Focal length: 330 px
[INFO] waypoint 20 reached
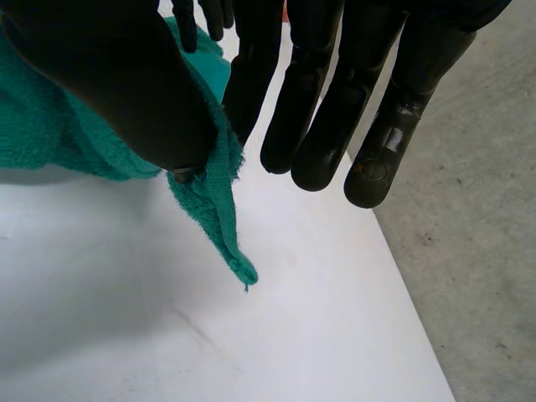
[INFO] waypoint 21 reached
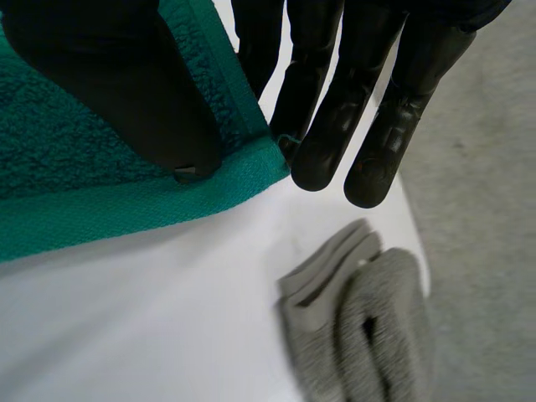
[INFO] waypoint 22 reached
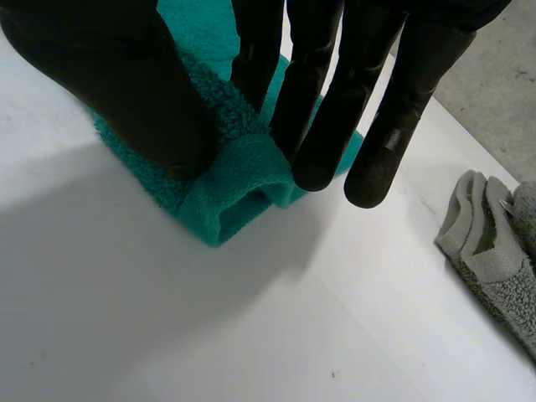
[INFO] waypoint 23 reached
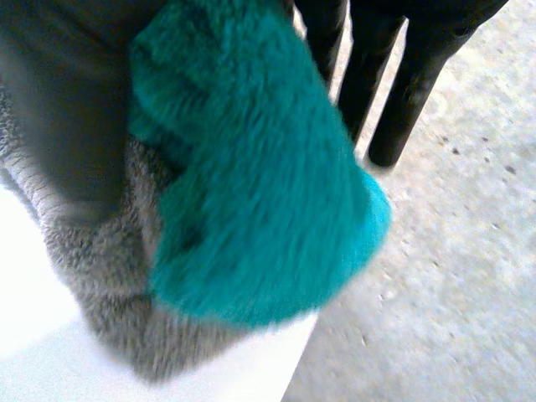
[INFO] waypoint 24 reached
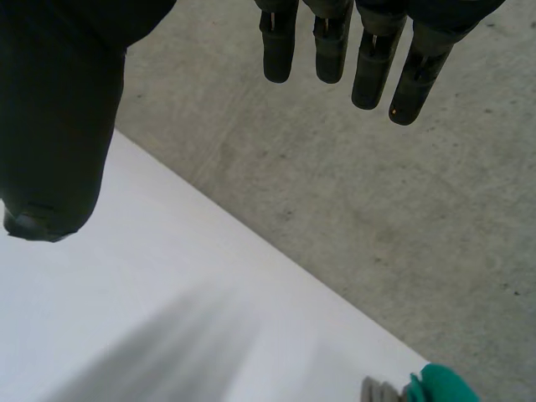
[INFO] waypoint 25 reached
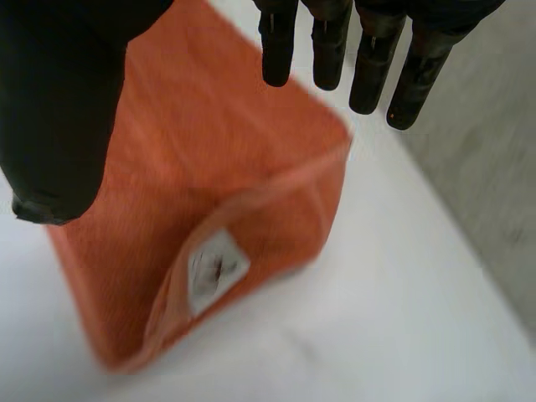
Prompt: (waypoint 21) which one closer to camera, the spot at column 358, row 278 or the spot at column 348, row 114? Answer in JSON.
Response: {"result": "spot at column 348, row 114"}

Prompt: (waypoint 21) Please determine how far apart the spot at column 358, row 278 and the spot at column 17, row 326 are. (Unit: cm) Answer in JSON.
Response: {"result_cm": 23.3}

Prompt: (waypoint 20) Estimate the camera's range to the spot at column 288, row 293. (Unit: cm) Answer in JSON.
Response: {"result_cm": 35.8}

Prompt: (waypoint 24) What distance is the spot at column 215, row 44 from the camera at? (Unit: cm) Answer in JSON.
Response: {"result_cm": 68.8}

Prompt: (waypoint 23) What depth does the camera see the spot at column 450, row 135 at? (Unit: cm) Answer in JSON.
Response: {"result_cm": 47.7}

